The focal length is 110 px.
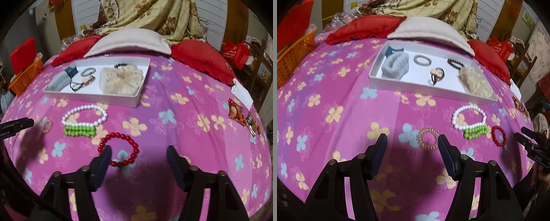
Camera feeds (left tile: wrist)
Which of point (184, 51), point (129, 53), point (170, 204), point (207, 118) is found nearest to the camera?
point (170, 204)

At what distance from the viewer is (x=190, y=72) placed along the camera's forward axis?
1.053ft

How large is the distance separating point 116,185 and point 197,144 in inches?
6.13

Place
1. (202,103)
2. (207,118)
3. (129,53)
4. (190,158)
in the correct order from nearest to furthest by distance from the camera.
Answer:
(190,158), (207,118), (202,103), (129,53)

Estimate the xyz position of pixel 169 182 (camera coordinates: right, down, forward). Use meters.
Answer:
(0.048, 0.094, 0.134)

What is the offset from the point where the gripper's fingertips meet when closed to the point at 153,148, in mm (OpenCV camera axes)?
(25, 9, 40)

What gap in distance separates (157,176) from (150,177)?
0.012 m

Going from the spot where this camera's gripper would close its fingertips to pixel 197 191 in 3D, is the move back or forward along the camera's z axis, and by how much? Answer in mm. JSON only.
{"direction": "back", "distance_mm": 80}

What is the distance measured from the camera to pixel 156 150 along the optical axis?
0.548 feet

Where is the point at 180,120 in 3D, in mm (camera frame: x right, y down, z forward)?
(88, -1, 200)

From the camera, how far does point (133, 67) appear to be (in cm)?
26.8

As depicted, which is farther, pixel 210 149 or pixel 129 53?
pixel 129 53

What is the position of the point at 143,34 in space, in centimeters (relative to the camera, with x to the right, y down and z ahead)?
(3.0, -40.6, 36.9)

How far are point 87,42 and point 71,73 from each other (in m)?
0.321

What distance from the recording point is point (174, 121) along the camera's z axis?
0.604 ft

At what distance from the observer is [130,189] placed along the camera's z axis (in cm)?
13.1

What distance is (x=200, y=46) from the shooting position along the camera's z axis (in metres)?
0.333

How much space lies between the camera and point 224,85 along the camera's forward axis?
11.40 inches

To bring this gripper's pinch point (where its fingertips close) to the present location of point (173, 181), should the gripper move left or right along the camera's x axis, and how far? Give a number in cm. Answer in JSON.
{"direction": "right", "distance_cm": 5.3}

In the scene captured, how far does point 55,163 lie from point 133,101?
0.667 feet

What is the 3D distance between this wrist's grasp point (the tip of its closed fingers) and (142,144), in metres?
0.045

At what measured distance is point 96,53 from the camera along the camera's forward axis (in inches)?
16.32

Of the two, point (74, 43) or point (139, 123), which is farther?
point (74, 43)

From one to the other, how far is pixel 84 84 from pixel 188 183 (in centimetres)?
33.8

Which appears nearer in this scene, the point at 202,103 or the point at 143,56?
the point at 202,103

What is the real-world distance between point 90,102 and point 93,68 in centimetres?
18.5

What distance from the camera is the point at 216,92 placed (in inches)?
10.16
